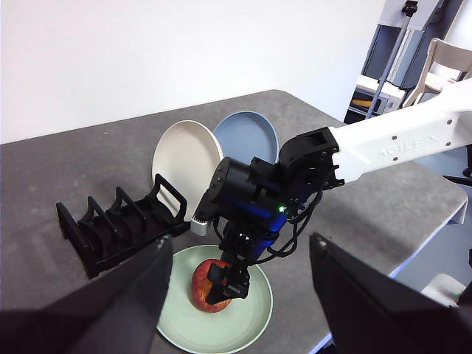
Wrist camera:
Before approaching the plate near (251,327), the arm must first move 1 cm to the right and 33 cm down.
The lateral offset of the apple near (199,287) from the gripper fingertips is 6 cm to the left.
From where the picture was taken, the apple near (199,287) is about 51 cm away.
The forward offset of the plate near (251,327) from the gripper's fingertips along the gripper's pointing direction is 29 cm.
